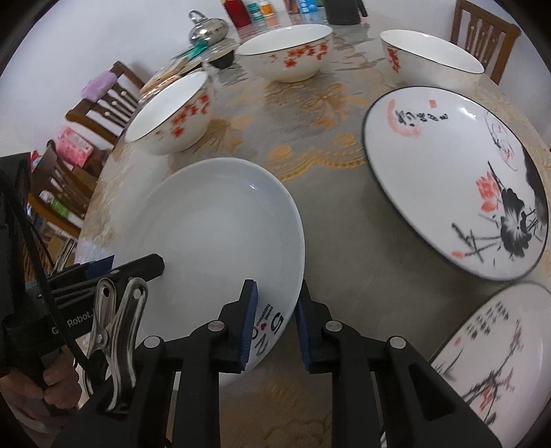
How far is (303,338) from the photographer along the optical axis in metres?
0.079

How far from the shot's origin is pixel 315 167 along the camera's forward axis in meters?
0.166

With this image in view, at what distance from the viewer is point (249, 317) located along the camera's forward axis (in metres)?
0.092

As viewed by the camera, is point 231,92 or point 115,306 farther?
point 231,92

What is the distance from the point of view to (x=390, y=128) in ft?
0.459

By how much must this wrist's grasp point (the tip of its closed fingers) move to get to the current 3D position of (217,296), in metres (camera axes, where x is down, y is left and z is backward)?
(0.010, 0.043, -0.014)

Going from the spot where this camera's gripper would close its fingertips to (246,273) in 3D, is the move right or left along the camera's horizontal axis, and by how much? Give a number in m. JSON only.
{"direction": "left", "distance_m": 0.021}

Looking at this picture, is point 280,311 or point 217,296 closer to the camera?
point 280,311

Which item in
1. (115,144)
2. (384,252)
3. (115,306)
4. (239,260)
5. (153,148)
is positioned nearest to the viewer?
(115,306)

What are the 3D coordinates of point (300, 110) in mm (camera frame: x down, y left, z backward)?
(-130, -26, -201)

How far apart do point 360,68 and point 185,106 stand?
0.769 feet

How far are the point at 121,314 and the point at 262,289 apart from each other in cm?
8.6

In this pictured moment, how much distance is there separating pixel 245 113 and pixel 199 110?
0.208 ft

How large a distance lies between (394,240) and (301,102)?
0.590 feet

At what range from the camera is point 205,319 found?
140 mm

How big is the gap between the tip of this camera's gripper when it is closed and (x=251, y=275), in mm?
21

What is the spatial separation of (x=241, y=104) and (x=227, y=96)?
49 millimetres

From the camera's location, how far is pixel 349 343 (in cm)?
6.6

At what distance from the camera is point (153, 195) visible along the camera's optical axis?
0.572ft

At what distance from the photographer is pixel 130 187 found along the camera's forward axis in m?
0.255

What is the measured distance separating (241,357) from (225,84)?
1.228 feet

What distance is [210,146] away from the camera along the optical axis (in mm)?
221

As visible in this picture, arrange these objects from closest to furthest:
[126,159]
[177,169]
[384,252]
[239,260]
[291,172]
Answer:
[384,252]
[239,260]
[291,172]
[177,169]
[126,159]

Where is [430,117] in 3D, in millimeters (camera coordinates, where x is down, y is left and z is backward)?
(-107, -144, -138)

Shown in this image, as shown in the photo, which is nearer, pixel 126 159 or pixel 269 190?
pixel 269 190

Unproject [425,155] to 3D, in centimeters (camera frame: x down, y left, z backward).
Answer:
(-6.1, -11.9, -13.1)

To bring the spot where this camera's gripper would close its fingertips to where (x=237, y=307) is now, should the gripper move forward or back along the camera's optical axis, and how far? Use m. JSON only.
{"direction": "back", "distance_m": 0.035}
